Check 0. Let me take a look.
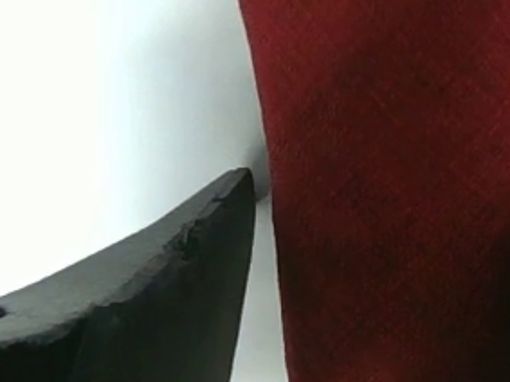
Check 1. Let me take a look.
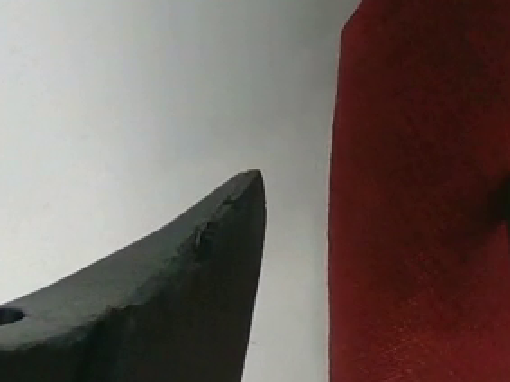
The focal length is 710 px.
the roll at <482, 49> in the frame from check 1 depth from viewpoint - 129 mm
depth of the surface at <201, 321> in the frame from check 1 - 106 mm
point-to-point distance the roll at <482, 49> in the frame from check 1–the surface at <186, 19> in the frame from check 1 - 69 mm
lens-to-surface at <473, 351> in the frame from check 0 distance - 130 mm
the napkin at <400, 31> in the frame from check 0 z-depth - 122 mm
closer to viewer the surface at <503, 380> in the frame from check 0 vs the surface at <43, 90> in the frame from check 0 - the surface at <503, 380> in the frame from check 0
